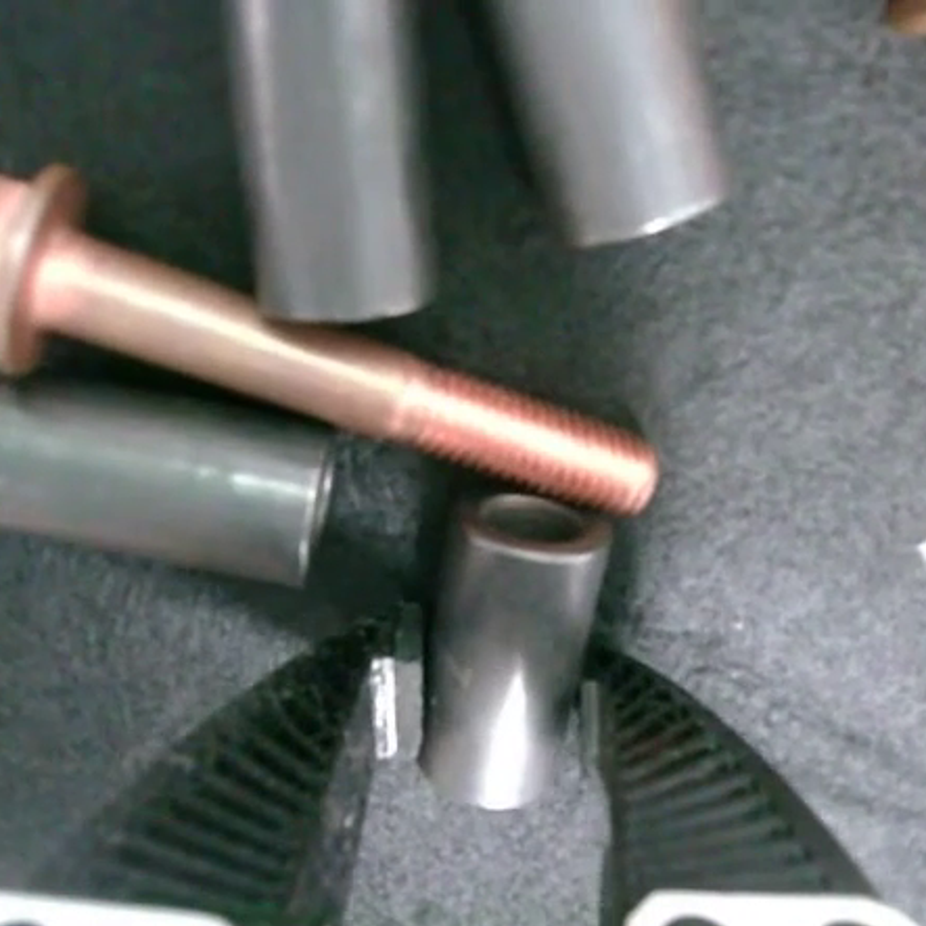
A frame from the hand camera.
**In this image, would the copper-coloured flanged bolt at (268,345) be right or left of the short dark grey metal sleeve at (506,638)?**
left

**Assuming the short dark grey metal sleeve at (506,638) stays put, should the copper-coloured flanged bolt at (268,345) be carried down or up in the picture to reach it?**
down

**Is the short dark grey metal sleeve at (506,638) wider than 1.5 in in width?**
no

